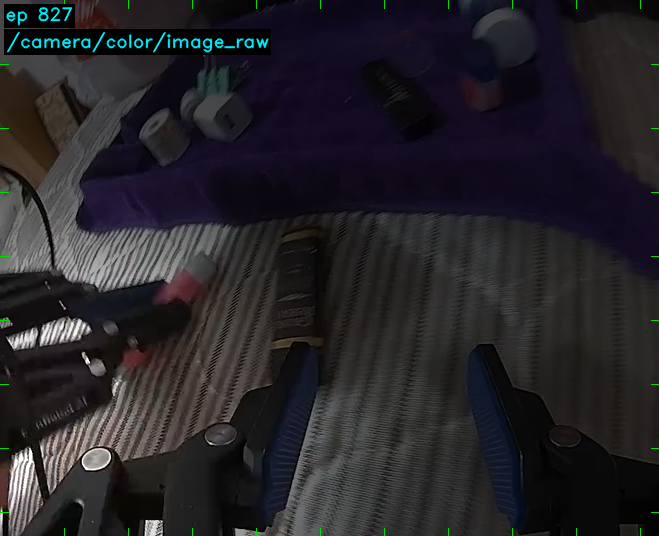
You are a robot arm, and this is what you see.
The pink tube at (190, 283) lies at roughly 22.3 centimeters from the camera.
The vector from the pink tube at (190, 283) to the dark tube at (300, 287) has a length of 7.0 centimeters.
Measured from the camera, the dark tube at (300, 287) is 19.2 centimeters away.
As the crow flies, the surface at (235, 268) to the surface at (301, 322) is 6.3 centimeters.
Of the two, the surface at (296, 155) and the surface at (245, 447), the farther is the surface at (296, 155).
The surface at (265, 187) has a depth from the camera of 21.1 centimeters.
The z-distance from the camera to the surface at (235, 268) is 22.6 centimeters.
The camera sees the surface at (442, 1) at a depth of 26.8 centimeters.
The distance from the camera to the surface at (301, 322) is 18.2 centimeters.
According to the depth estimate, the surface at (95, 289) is 21.0 centimeters from the camera.
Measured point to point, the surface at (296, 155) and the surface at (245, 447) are 14.5 centimeters apart.
